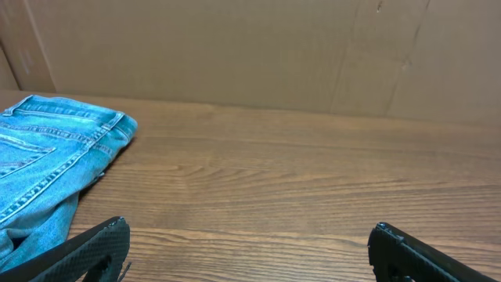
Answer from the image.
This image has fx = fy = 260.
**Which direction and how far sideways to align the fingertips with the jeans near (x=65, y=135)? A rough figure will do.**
Left: 26 centimeters.

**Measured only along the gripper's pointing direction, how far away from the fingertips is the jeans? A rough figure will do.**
25 centimeters.

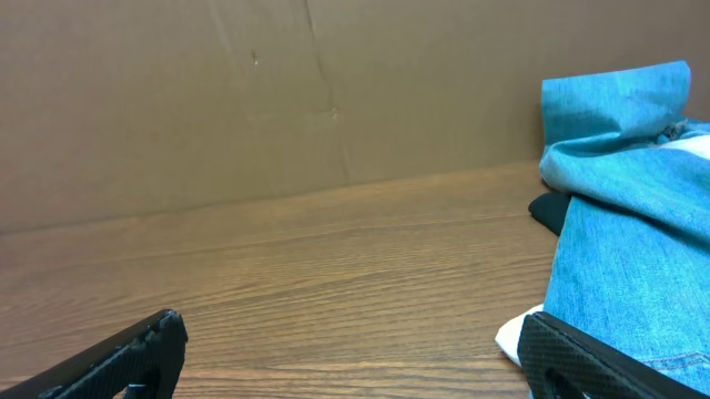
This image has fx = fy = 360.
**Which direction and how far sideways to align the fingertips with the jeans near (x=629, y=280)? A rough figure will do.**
Right: 23 centimeters.

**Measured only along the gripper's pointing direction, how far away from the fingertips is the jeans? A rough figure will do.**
17 centimeters.

